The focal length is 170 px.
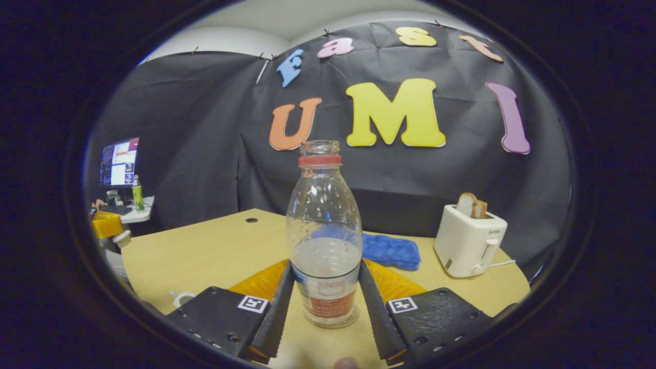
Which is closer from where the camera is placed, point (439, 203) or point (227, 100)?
point (439, 203)

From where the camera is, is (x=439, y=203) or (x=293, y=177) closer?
(x=439, y=203)

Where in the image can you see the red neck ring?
(320, 161)

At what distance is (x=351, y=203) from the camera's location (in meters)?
0.12

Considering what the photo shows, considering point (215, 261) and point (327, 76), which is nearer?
point (215, 261)

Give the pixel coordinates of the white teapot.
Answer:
[180,299]

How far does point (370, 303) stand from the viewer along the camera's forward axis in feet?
0.28

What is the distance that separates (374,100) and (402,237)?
0.60 metres

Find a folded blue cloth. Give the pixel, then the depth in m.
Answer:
(389,251), 0.420 m

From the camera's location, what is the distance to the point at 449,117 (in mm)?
394

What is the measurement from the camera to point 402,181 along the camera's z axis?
50.8 centimetres

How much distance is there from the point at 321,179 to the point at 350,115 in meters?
0.59

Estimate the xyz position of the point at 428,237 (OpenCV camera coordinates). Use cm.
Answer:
(37.1, 20.6, 51.3)

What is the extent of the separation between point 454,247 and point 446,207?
15.6 cm

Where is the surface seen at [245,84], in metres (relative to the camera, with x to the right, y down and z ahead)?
(-0.728, -1.015, 1.008)

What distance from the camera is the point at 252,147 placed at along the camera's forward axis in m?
0.95

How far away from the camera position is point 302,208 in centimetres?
11.3

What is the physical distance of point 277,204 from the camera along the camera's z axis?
2.801 ft

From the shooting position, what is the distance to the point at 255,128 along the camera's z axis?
0.97 metres
